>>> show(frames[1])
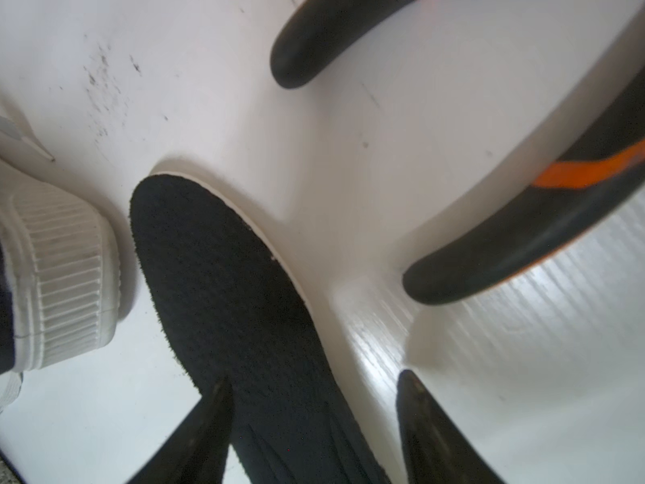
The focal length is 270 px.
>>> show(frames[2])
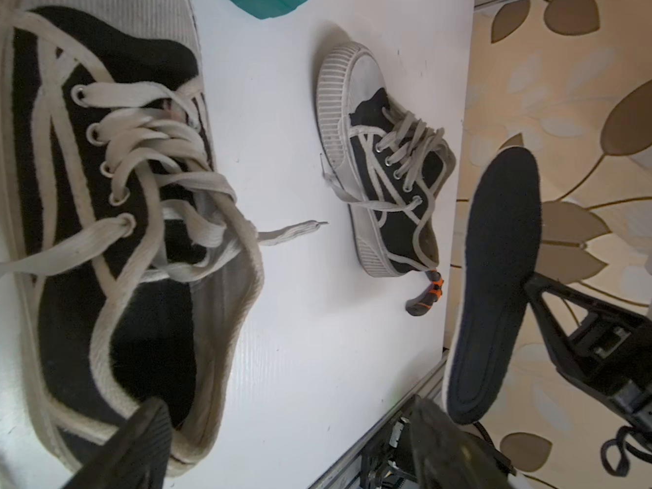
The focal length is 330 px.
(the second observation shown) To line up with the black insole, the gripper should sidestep right.
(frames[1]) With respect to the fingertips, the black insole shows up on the left side of the frame.
